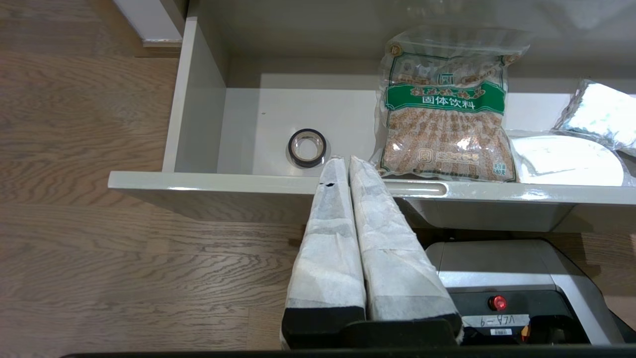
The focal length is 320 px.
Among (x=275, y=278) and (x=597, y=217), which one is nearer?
(x=597, y=217)

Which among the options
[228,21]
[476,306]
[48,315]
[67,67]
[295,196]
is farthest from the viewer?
[67,67]

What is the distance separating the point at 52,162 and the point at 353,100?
0.956 metres

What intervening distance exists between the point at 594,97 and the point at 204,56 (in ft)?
2.060

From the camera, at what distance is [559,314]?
0.612 metres

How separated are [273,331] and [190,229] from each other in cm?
35.6

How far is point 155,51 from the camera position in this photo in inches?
42.19

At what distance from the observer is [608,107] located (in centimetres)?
52.4

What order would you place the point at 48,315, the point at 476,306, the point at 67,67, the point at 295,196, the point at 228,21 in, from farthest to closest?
1. the point at 67,67
2. the point at 48,315
3. the point at 476,306
4. the point at 228,21
5. the point at 295,196

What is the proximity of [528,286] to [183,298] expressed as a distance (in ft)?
2.644

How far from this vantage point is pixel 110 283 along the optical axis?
0.884 m

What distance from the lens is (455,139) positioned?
1.582ft

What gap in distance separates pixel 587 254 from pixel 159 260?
45.74 inches

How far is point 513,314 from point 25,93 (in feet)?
4.868

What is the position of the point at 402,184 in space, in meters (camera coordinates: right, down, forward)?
(0.086, 0.001, 0.327)

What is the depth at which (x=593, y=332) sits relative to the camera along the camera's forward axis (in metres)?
0.597

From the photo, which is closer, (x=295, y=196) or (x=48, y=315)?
(x=295, y=196)

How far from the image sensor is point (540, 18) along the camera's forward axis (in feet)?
1.568

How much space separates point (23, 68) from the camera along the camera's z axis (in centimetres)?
108.5

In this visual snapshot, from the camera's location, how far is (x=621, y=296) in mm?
846

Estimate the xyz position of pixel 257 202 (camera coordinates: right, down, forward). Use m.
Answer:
(-0.067, 0.022, 0.371)

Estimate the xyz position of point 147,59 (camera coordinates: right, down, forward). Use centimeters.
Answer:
(-56.0, -40.9, 108.3)

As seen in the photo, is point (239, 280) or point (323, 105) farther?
point (239, 280)
